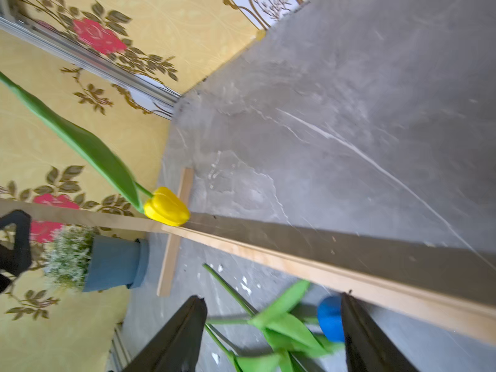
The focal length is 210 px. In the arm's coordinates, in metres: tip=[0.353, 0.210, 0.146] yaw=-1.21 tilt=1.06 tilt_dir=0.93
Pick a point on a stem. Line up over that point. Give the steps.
Stem: at (230, 290)
Going straight down, the gripper lands at: (358, 294)
Gap right in the picture ≈ -0.214 m
Gap up in the picture ≈ -0.010 m
Picture right, in the arm's axes = (cos(yaw), sin(yaw)) = (cos(-1.21), sin(-1.21)) = (0.353, -0.936)
Picture up, in the arm's axes = (-sin(yaw), cos(yaw)) = (0.936, 0.353)
Move = gap right × picture right + gap up × picture up = -0.214 × (0.353, -0.936) + (-0.010) × (0.936, 0.353) = (-0.085, 0.197) m
Target = tip + move = (0.353, 0.210) + (-0.085, 0.197) = (0.268, 0.407) m
Distance to move = √((-0.085)² + 0.197²) = 0.215 m
Lined up already (within 0.02 m)? 0.215 ≥ 0.02, so no
